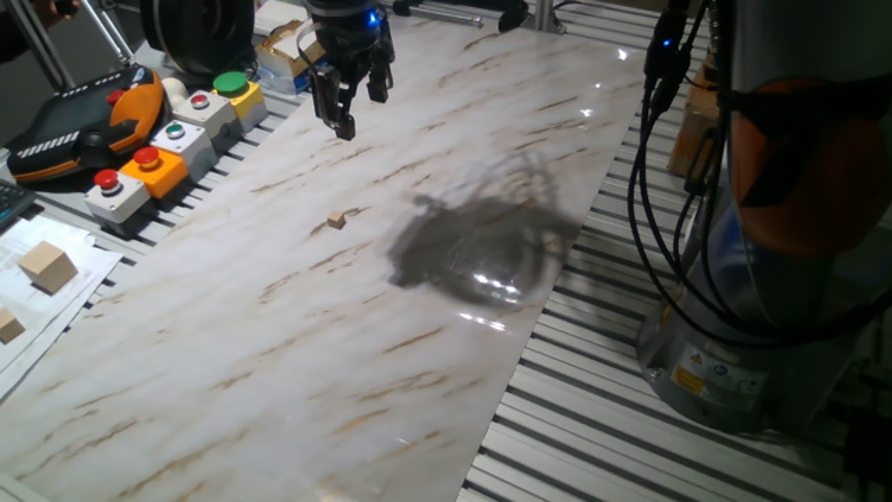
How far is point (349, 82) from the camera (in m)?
0.770
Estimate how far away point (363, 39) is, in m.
0.731
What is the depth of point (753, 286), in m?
0.661
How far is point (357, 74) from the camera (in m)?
0.769
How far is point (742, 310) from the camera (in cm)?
66.3
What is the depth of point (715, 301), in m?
0.678
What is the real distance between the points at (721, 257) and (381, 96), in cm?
47.5
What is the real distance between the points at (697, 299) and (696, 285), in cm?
1.5
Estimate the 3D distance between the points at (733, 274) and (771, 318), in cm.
5.7
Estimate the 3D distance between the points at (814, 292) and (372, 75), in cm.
57.9
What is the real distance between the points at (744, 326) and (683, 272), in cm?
8.9
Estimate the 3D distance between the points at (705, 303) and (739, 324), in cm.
3.9
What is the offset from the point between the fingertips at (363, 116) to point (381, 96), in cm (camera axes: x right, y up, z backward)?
2.2, 3.1, -2.0
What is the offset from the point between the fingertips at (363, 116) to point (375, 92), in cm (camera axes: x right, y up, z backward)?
1.4, 3.6, -1.9
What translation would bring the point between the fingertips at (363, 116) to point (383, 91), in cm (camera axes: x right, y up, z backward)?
2.7, 3.6, -1.0
